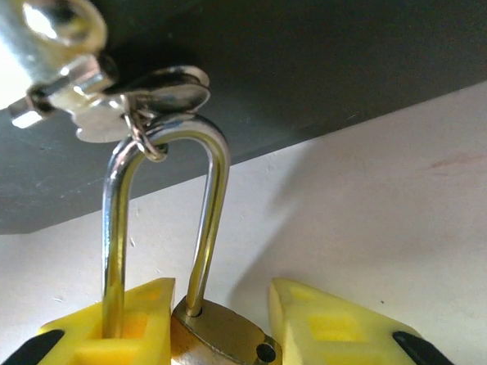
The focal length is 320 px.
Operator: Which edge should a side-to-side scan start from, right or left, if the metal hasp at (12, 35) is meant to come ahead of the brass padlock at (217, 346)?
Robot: left
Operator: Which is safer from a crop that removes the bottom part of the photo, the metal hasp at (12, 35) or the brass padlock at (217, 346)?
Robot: the metal hasp
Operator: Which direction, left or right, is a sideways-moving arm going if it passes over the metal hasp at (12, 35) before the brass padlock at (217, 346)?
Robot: right
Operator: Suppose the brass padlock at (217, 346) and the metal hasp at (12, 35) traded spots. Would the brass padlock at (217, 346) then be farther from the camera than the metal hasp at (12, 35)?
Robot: no
